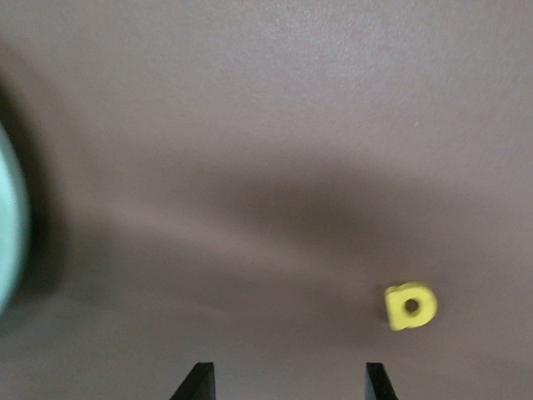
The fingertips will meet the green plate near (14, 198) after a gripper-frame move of 5.0 inches left, 3.1 inches up and 0.5 inches forward.
